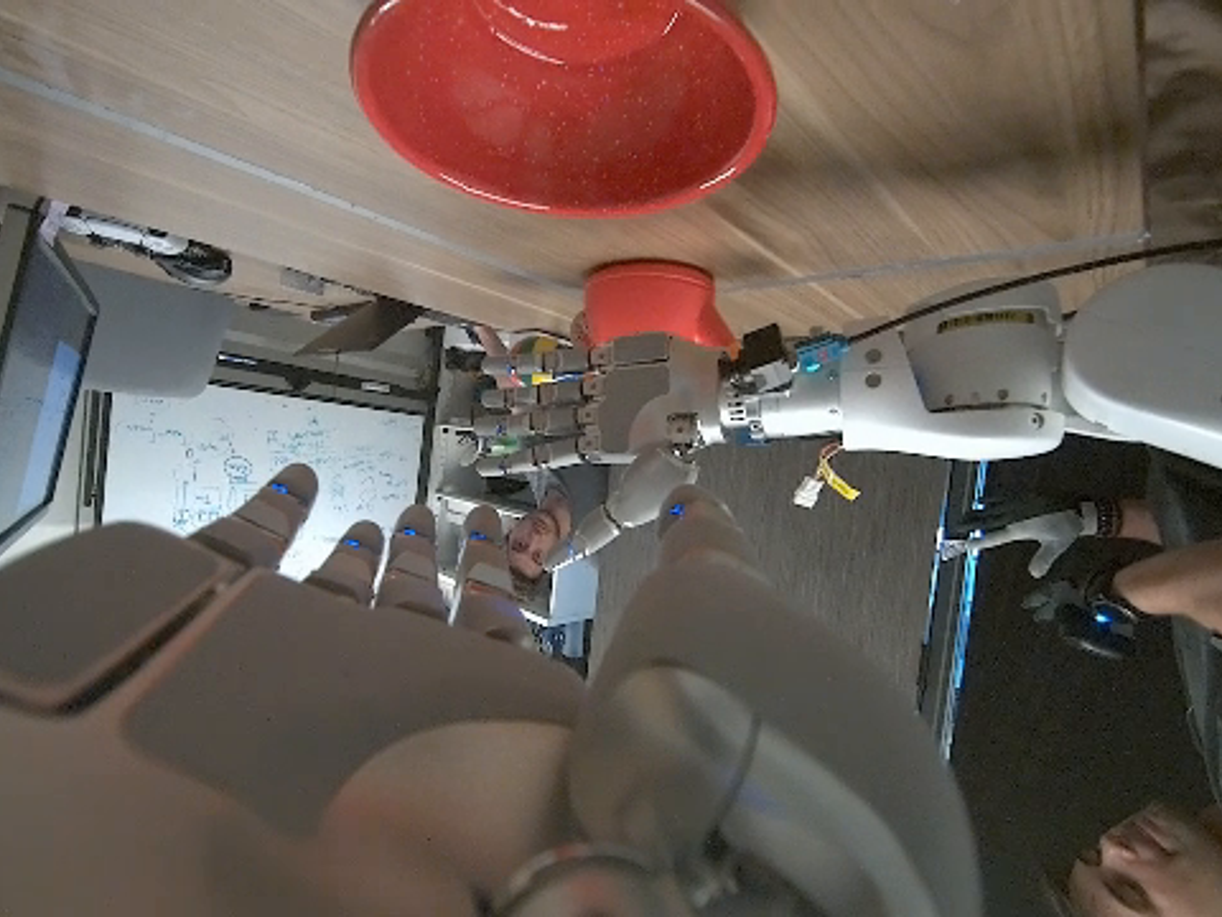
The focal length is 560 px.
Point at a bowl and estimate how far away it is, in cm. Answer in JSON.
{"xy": [563, 95], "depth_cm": 27.2}
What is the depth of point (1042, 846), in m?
1.449
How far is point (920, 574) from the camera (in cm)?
160.7
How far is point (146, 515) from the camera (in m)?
1.891
